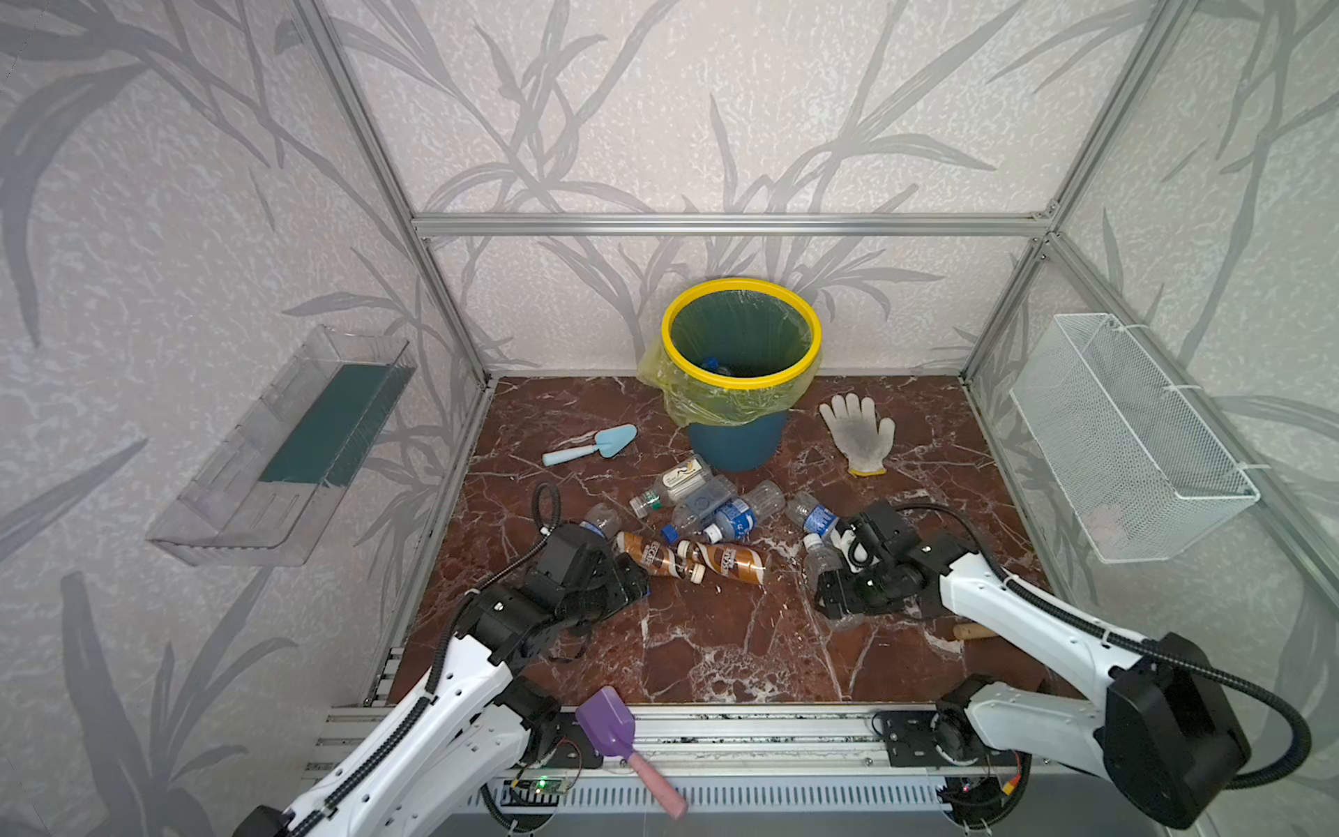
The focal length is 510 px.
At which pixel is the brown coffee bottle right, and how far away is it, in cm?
(744, 563), 87.3 cm
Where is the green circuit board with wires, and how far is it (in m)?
(515, 791), 0.719 m
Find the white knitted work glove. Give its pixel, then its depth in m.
(866, 439), 1.105 m
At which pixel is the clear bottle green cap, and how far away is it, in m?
(648, 501), 0.974 m
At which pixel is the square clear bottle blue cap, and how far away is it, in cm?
(710, 497), 96.7 cm
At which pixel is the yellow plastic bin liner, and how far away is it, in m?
(725, 351), 1.031 m
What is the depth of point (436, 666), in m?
0.48
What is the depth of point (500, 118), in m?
0.84
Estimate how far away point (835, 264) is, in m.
1.07
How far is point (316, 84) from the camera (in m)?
0.76
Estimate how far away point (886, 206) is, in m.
0.97
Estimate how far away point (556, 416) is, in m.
1.17
